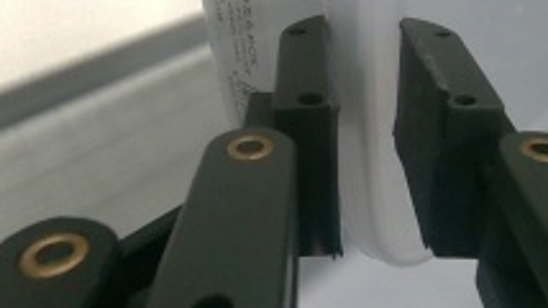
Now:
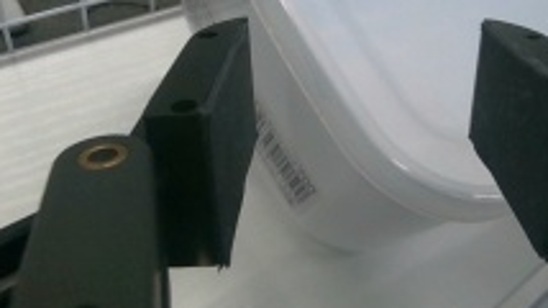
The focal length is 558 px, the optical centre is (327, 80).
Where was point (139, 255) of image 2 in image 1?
on the gripper
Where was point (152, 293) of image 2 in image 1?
on the gripper
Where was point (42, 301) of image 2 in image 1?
on the gripper
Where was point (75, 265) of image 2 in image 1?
on the gripper
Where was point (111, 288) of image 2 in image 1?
on the gripper
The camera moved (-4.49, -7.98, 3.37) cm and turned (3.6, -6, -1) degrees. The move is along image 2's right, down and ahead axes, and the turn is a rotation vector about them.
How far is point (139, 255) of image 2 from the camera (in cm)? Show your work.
In image 1: it moves with the camera, so can't triangulate
Estimated depth ≈ 5.9 cm
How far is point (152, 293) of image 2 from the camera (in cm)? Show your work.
In image 1: it moves with the camera, so can't triangulate
Estimated depth ≈ 5.5 cm
